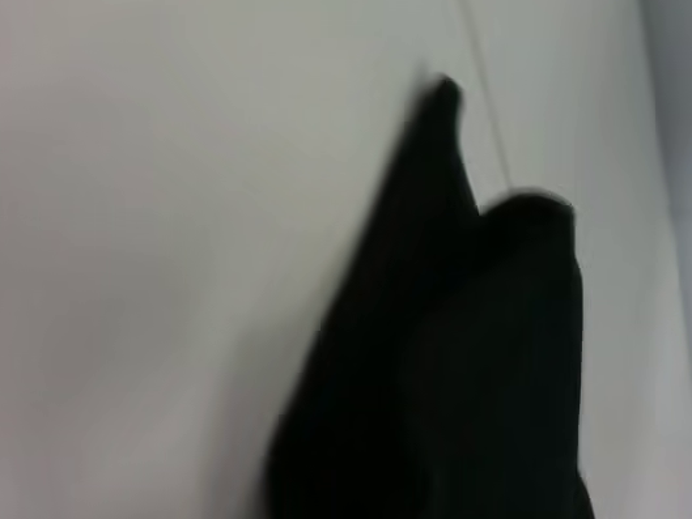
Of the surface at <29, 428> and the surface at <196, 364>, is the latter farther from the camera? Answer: Yes.
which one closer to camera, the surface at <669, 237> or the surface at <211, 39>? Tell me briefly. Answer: The surface at <211, 39>.
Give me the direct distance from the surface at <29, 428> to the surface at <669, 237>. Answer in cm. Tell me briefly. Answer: Approximately 101.9 centimetres.
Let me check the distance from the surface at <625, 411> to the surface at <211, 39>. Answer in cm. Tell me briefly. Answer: Around 59.0 centimetres.
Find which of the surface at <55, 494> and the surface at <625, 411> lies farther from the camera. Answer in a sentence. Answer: The surface at <625, 411> is deeper.
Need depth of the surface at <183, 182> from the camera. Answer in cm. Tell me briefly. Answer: Close to 17.9 centimetres.
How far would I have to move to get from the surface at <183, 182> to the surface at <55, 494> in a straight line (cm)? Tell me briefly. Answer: 7.3 centimetres or so.
